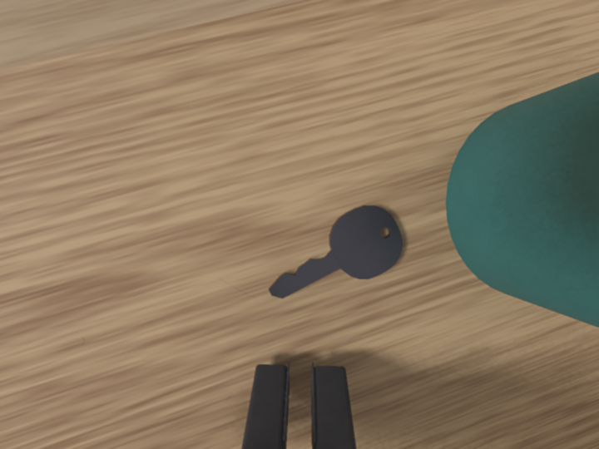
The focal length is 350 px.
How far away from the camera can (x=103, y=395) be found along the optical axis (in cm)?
12.0

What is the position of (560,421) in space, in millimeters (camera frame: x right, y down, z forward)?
(109, 83, 146)

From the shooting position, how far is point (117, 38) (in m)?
0.11

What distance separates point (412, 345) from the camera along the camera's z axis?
135 millimetres

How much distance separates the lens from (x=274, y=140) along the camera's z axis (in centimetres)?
12.3

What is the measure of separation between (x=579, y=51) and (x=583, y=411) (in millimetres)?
147

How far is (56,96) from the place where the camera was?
0.11 metres

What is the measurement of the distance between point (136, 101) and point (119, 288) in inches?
2.46

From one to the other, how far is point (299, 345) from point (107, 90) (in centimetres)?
10.9

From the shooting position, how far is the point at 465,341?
138 millimetres

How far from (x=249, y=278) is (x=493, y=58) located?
0.402ft

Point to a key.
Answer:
[349, 250]

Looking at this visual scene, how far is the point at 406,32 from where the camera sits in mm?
127

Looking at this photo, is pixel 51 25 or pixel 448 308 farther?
pixel 448 308

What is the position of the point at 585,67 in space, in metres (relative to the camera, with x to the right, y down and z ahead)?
(0.112, -0.062, 0.138)

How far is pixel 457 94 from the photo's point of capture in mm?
131

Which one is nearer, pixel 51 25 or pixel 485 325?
pixel 51 25
